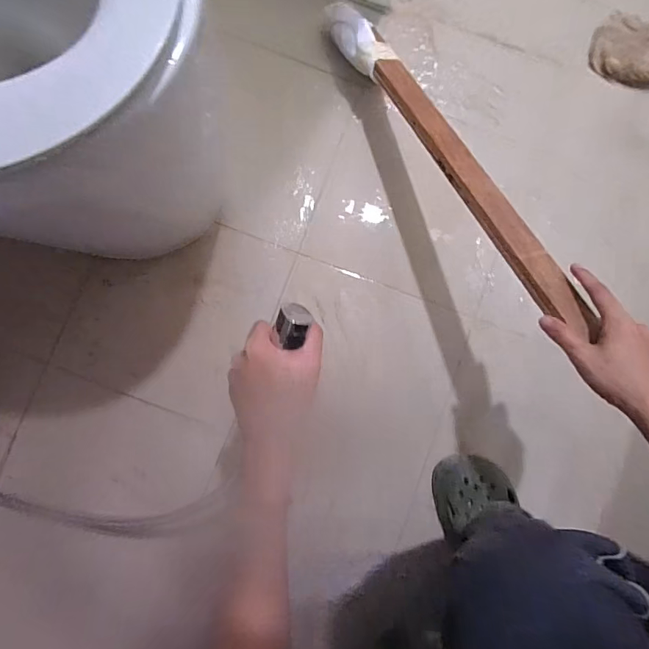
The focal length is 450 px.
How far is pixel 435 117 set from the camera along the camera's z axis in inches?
23.79

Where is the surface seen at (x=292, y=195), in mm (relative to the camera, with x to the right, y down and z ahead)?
(-52, -208, 727)

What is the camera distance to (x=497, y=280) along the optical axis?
27.56 inches

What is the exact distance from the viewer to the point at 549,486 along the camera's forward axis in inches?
26.54

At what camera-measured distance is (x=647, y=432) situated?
0.381 meters

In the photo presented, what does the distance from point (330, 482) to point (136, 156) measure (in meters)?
0.561

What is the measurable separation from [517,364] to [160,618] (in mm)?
736

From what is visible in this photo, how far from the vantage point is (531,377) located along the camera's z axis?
26.94 inches

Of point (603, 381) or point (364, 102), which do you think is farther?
point (364, 102)

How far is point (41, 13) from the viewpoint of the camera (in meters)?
0.628

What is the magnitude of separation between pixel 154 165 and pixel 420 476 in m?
0.614

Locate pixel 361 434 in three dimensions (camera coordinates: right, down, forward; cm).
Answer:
(5.9, 17.2, 71.3)

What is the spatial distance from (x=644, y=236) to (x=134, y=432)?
33.92 inches

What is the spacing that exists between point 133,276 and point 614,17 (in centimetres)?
93.4

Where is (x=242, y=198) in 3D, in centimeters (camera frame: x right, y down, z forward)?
(-12.9, -20.1, 71.8)

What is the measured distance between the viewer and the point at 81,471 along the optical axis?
700mm

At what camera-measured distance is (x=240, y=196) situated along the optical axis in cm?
71.8

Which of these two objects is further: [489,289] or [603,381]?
[489,289]

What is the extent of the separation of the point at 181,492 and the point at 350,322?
1.175ft

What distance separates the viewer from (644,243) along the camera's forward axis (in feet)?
2.376

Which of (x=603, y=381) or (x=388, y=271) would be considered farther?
(x=388, y=271)
